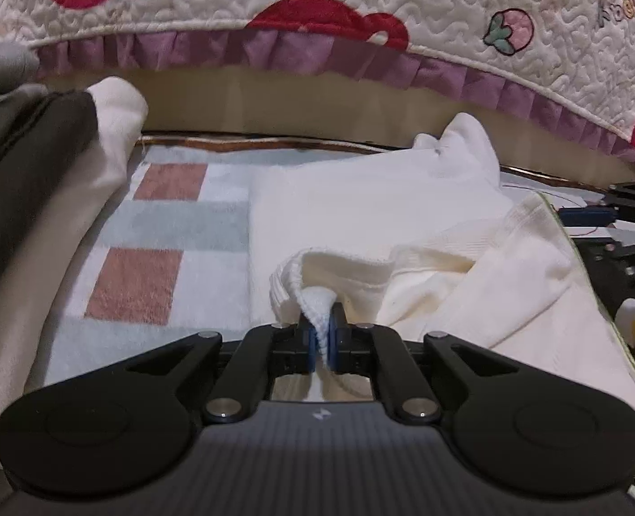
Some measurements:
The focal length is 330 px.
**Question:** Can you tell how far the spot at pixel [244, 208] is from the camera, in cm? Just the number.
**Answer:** 30.5

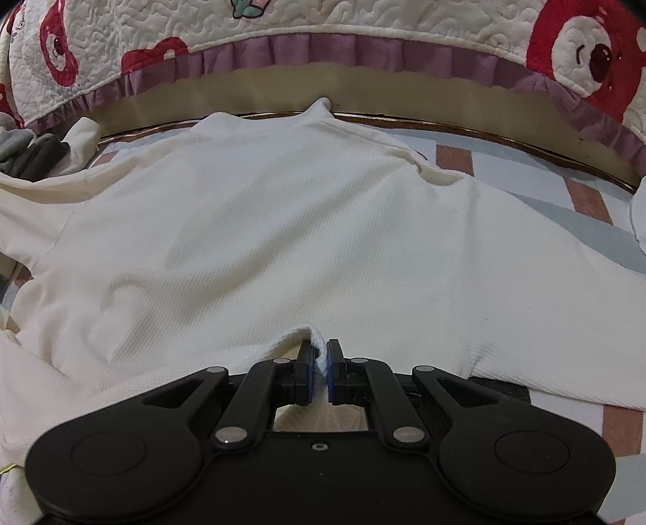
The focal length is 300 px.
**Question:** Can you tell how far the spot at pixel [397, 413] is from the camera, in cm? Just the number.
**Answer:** 6.4

